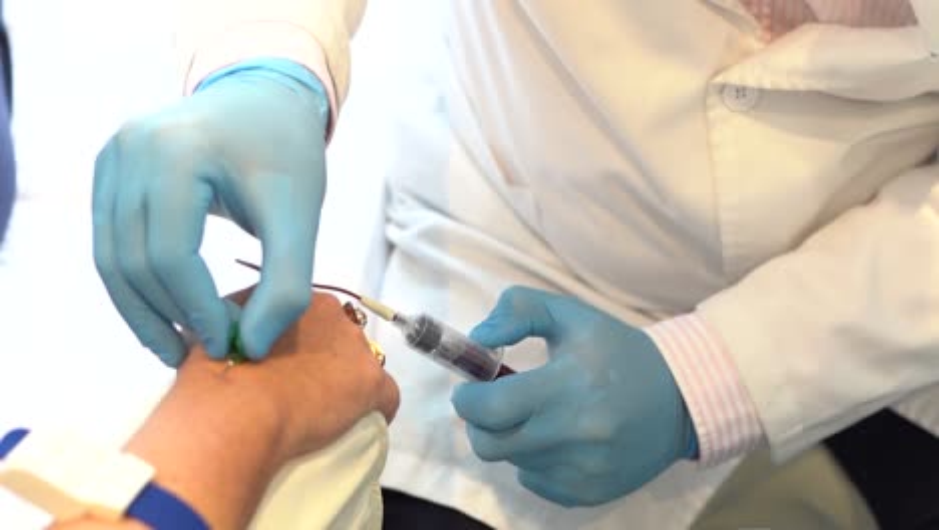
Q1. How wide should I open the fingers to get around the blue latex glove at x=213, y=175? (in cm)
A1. 11.9

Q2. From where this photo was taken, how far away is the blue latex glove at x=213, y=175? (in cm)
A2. 90.6

